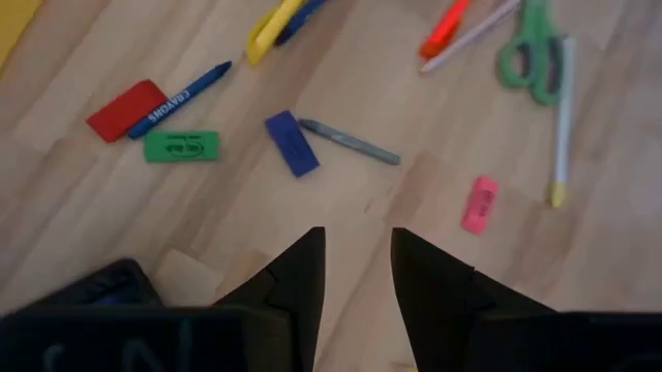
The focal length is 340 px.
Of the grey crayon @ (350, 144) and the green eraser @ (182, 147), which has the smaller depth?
That would be the green eraser.
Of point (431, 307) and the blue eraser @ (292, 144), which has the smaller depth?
That would be point (431, 307).
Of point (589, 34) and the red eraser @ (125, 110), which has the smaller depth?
That would be the red eraser @ (125, 110).
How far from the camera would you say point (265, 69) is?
The camera is 25.6 cm from point (265, 69).
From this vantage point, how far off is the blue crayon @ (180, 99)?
That's 23.2 cm.
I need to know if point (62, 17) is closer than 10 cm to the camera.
Nope
